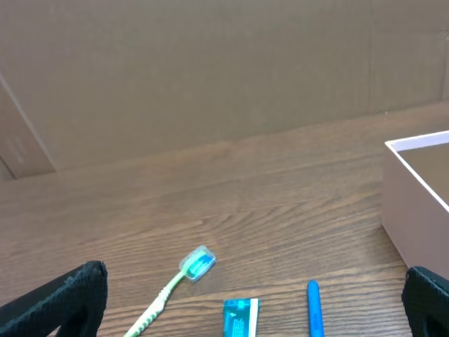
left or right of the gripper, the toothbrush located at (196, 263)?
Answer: left
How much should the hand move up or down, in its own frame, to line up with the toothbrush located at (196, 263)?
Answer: down by 16.0cm
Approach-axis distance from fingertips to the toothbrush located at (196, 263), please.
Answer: roughly 17.5cm
